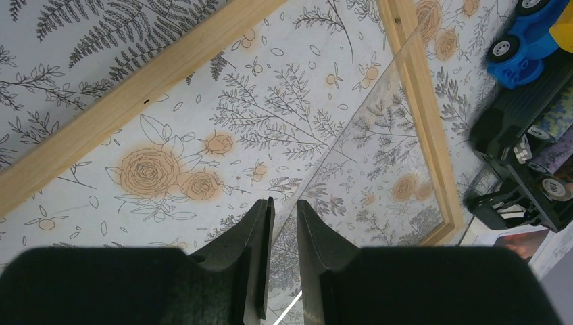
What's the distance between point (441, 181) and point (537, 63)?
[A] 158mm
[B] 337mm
[A] 158mm

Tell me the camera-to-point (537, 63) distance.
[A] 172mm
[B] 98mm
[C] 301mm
[C] 301mm

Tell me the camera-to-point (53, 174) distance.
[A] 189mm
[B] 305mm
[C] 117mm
[A] 189mm

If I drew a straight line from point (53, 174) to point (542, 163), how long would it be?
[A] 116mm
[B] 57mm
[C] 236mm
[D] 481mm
[D] 481mm

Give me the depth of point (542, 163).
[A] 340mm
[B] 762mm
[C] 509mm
[A] 340mm

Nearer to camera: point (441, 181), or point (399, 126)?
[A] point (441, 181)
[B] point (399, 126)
[B] point (399, 126)

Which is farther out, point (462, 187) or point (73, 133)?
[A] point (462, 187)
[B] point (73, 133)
[A] point (462, 187)

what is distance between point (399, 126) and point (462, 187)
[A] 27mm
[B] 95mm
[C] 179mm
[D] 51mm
[C] 179mm

